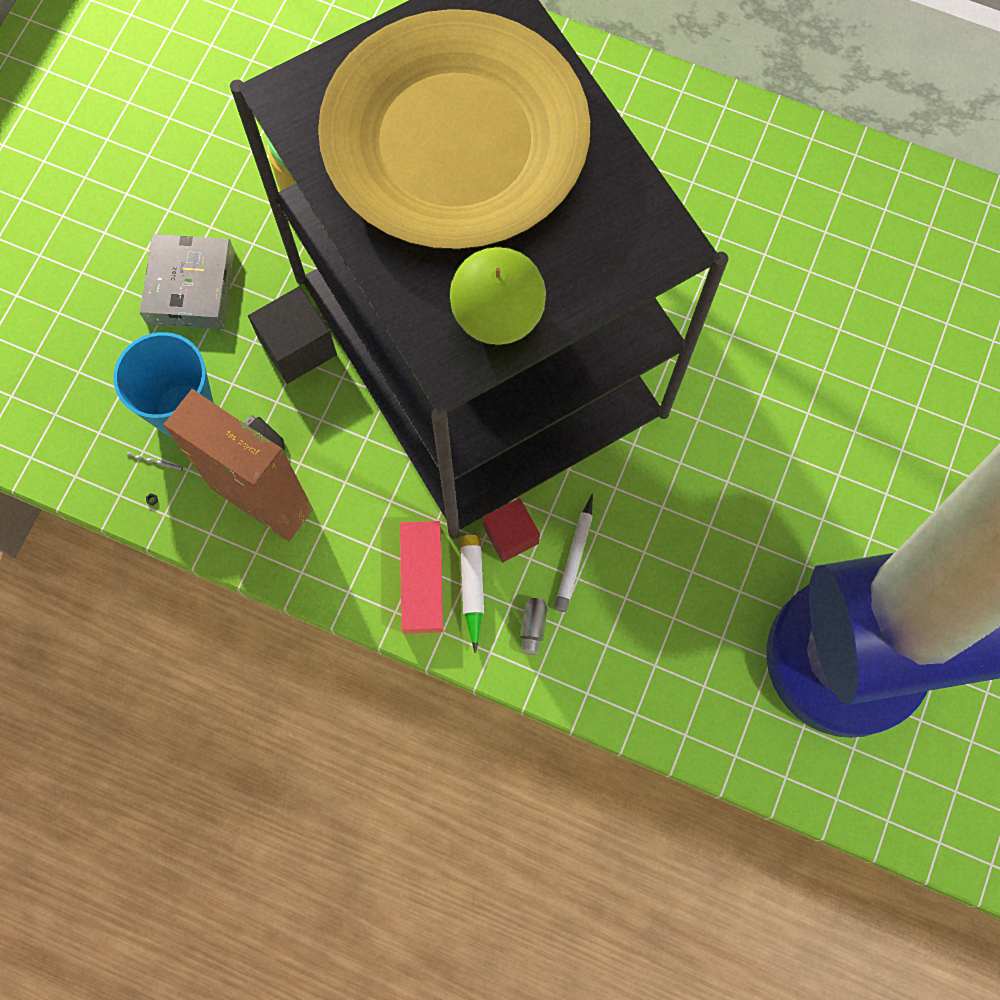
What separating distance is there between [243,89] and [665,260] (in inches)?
13.11

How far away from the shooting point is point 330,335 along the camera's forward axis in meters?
1.164

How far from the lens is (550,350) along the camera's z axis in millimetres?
869

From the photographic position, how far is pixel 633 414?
118.9cm

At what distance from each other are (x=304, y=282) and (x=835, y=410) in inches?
20.58

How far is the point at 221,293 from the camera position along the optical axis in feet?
3.935

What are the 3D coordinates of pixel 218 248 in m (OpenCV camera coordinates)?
(-0.270, -0.241, 1.212)

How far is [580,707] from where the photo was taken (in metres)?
1.119

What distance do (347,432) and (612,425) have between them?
24.9 cm

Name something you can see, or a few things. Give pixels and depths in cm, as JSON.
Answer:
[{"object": "block", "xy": [421, 577], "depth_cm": 112.8}, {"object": "marker", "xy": [574, 557], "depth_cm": 114.4}]

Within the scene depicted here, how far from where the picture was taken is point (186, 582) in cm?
180.5

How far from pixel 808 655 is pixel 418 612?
342 mm

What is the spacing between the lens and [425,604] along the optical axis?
1121 mm

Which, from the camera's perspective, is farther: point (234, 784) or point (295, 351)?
point (234, 784)

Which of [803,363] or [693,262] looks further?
[803,363]

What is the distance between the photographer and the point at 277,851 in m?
1.703

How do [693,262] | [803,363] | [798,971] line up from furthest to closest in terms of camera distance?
1. [798,971]
2. [803,363]
3. [693,262]

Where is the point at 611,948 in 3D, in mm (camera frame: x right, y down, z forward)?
(147, 592, 1670)
